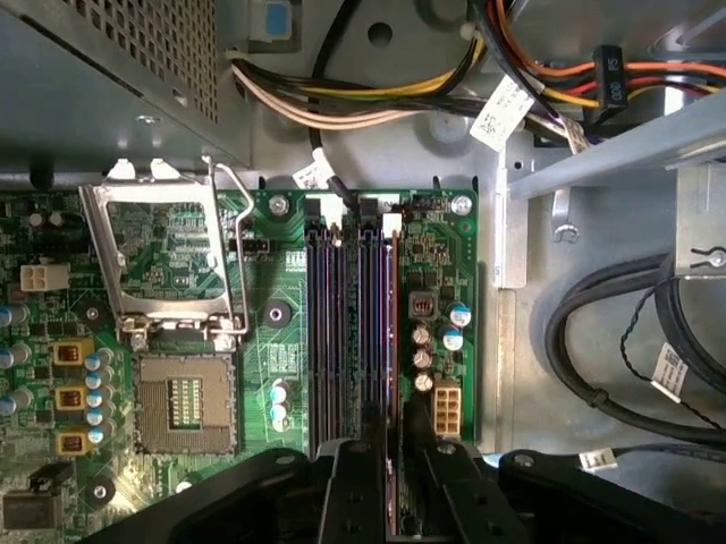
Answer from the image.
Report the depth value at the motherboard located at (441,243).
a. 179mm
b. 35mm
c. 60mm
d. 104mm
a.
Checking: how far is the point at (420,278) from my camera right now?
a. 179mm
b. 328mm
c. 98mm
a.
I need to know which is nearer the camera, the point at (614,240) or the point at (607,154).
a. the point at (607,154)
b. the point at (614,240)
a.
